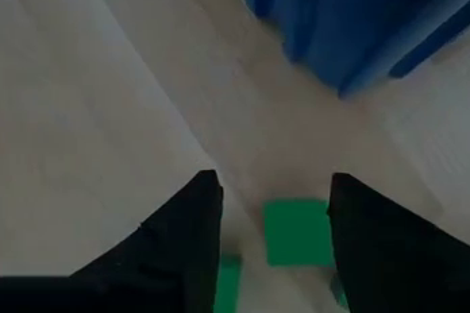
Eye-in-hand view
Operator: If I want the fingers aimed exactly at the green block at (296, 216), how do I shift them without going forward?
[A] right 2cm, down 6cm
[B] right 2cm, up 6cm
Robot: A
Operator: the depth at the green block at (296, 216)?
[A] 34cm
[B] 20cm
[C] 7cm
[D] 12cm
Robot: B
